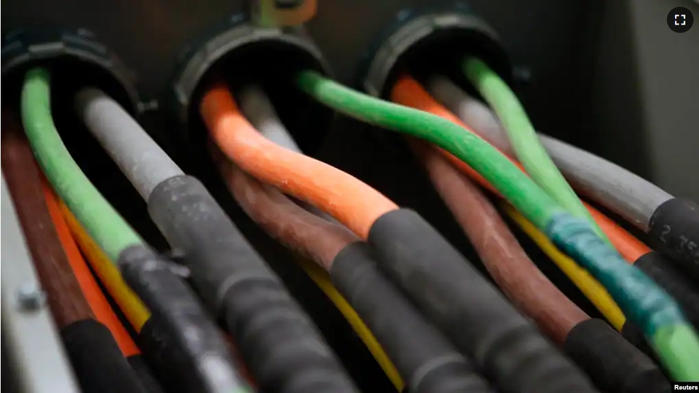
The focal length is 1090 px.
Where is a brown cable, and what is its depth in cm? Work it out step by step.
Position in the image: (501, 249)
Opposite edges: (413, 139), (567, 335)
Apparent size = √((567 − 413)² + (335 − 139)²) = 249 px
Actual size ≈ 12.3 cm
Distance = focal length × actual size / apparent size = 1090 × 12.3 / 249 = 53.8 cm
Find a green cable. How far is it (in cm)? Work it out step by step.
Position in the image: (440, 138)
Opposite edges: (301, 73), (561, 209)
Apparent size = √((561 − 301)² + (209 − 73)²) = 293 px
Actual size ≈ 14.7 cm
Distance = focal length × actual size / apparent size = 1090 × 14.7 / 293 = 54.7 cm
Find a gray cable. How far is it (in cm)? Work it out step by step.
Position in the image: (565, 158)
Opposite edges: (427, 85), (656, 208)
Apparent size = √((656 − 427)² + (208 − 85)²) = 260 px
Actual size ≈ 13.7 cm
Distance = focal length × actual size / apparent size = 1090 × 13.7 / 260 = 57.4 cm
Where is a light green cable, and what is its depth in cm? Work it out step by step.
Position in the image: (69, 170)
Opposite edges: (24, 79), (118, 258)
Apparent size = √((118 − 24)² + (258 − 79)²) = 202 px
Actual size ≈ 9.5 cm
Distance = focal length × actual size / apparent size = 1090 × 9.5 / 202 = 51.3 cm
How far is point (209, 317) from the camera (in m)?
0.451
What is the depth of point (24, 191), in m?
0.532
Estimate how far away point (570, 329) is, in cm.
49.7
